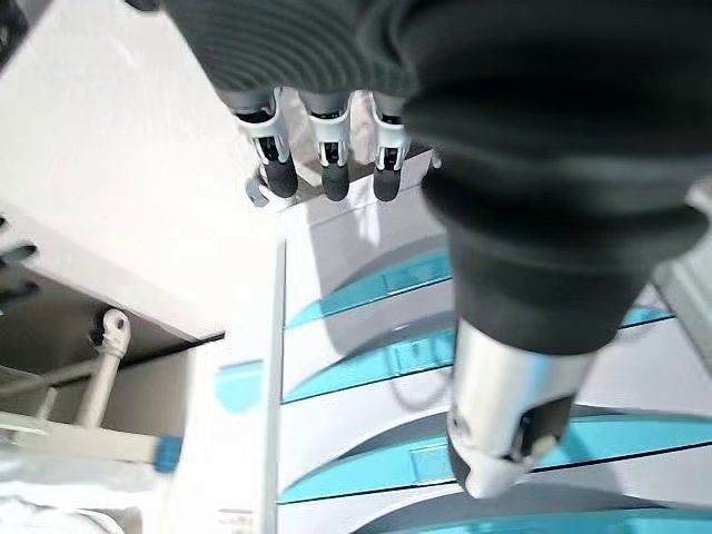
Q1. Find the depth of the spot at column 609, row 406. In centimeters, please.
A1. 29 centimeters

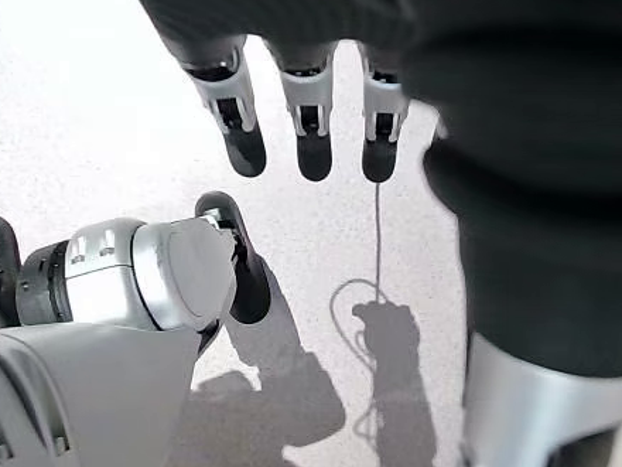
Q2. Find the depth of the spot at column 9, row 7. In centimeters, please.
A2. 61 centimeters

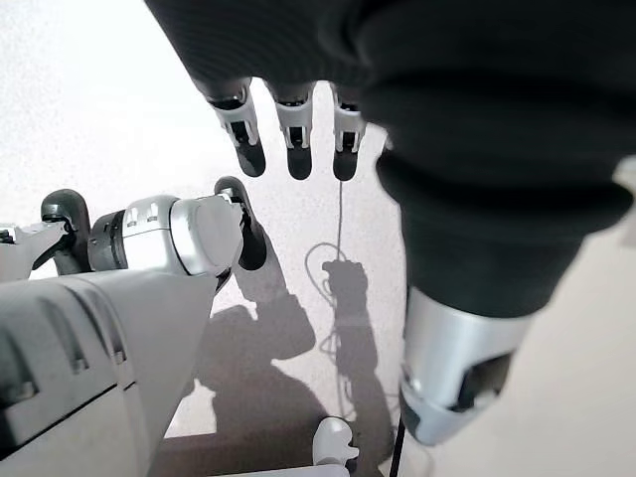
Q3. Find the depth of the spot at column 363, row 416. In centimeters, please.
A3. 73 centimeters

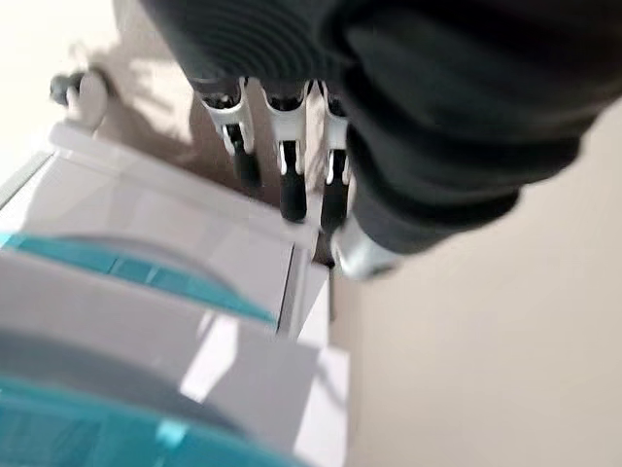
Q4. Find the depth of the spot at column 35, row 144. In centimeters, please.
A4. 55 centimeters

